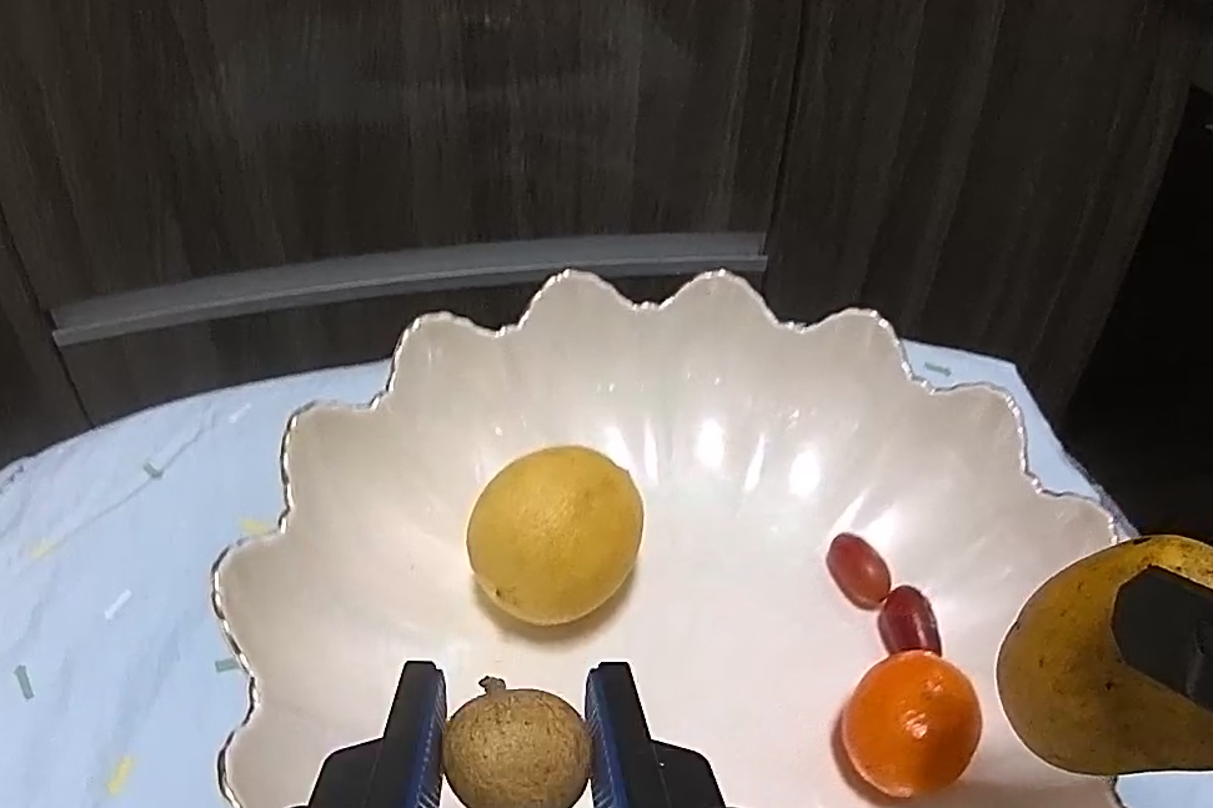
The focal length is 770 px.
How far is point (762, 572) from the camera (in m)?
0.275
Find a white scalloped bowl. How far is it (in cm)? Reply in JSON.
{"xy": [762, 438], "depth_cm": 29.6}
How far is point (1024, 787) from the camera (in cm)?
18.6
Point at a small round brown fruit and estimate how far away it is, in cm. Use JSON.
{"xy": [512, 748], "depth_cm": 10.5}
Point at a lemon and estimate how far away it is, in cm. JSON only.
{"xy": [555, 528], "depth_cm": 22.9}
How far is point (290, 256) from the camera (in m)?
0.531
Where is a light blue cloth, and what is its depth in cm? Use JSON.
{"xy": [55, 698], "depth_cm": 24.1}
